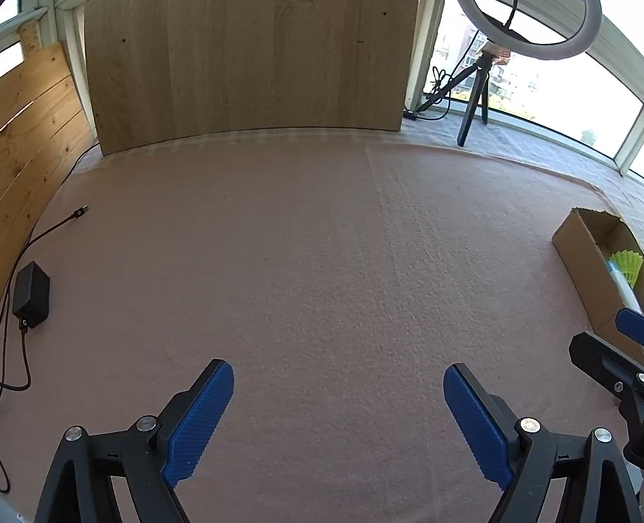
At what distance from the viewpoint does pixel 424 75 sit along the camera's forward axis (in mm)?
455

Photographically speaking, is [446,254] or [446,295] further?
[446,254]

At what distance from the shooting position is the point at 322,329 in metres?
0.236

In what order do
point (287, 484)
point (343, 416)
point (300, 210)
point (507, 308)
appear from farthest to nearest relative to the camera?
point (300, 210)
point (507, 308)
point (343, 416)
point (287, 484)

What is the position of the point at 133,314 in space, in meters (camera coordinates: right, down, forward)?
(-0.181, 0.048, 0.234)

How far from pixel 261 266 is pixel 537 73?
799mm

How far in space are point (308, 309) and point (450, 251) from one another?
0.167 meters

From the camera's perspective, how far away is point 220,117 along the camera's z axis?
415 millimetres

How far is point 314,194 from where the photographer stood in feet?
1.110

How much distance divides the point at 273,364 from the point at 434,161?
36.4 cm

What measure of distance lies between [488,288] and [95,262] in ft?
1.454

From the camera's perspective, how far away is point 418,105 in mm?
513

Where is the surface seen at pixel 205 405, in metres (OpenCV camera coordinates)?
(-0.039, 0.047, 0.082)

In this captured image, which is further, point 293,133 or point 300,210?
point 293,133

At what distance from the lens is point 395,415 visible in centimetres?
19.3

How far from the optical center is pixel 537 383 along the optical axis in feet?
0.663

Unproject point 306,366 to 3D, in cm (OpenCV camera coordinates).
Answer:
(-1.2, 8.1, 21.6)

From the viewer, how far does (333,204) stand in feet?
1.078

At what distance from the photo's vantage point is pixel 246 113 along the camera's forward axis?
41.8cm

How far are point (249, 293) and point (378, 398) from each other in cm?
14.3

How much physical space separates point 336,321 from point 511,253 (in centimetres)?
23.3

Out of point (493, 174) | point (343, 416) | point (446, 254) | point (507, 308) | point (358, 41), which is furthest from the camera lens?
point (493, 174)

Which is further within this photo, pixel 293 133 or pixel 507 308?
pixel 293 133
